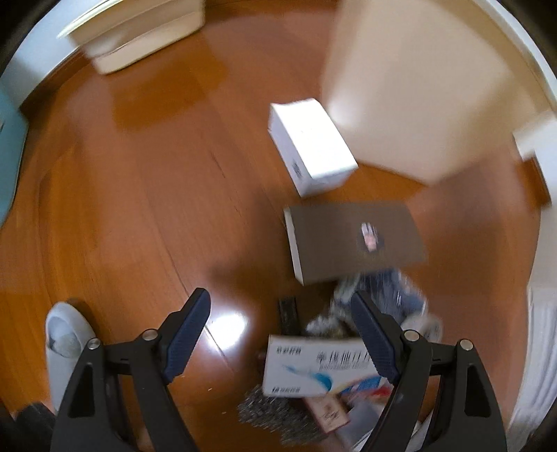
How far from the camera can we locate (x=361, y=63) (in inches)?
4.88

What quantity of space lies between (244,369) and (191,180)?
9.09 inches

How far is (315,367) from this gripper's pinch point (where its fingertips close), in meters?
0.09

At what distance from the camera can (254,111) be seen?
0.893 ft

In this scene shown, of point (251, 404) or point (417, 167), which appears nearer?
point (251, 404)

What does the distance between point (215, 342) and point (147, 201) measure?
0.620 feet

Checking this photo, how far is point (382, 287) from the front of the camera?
0.20 m

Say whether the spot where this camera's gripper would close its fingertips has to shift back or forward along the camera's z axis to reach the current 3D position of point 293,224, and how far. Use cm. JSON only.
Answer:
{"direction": "forward", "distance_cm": 6.3}

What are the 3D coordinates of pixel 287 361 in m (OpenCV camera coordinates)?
(0.008, 0.102, 0.150)

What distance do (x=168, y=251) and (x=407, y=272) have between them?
300 mm

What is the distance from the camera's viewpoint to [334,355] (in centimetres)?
15.2

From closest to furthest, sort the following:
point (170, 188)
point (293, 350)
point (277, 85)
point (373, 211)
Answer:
point (293, 350), point (373, 211), point (170, 188), point (277, 85)

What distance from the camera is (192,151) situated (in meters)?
0.25

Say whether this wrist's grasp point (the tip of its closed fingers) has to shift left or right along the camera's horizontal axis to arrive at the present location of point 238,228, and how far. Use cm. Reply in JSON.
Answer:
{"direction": "left", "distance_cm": 4.3}

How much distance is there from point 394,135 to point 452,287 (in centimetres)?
24.6

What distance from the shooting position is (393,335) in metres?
0.07

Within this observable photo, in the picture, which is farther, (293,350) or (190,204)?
(190,204)

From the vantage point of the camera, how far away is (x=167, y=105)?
10.44 inches

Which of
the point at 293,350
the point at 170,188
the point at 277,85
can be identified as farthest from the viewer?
the point at 277,85

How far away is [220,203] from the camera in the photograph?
23.9 cm

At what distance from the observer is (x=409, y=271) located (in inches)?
9.60

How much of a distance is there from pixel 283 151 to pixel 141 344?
9.23 inches

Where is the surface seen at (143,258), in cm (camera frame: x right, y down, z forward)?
(-15.8, 2.9, 21.7)

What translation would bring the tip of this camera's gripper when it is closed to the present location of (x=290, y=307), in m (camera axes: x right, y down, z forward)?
(0.014, 0.044, 0.088)

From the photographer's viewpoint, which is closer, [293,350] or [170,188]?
[293,350]

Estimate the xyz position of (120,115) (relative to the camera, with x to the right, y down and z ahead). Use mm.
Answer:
(-274, -208, 256)

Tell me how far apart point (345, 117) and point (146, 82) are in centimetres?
37.3
